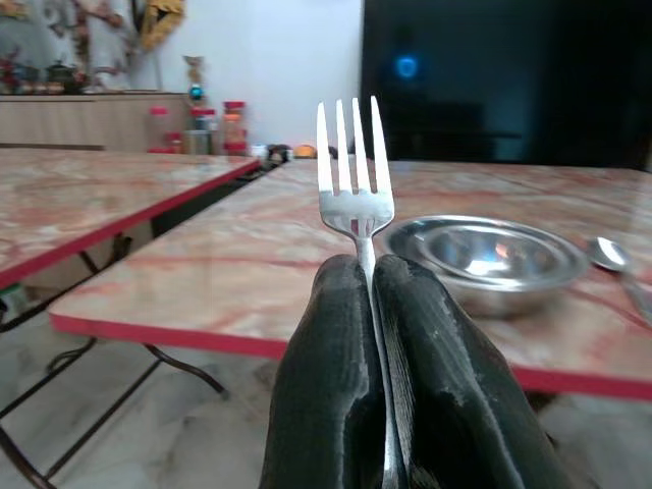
Point to the fork.
(x=357, y=210)
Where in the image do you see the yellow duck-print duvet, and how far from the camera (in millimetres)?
Not in this picture
Roughly how far is the spot at (x=33, y=267) from the spot at (x=128, y=226) in the actual scene?
Roughly 166 millimetres
What's the camera's distance to the spot at (x=431, y=300)?
Roughly 72 millimetres
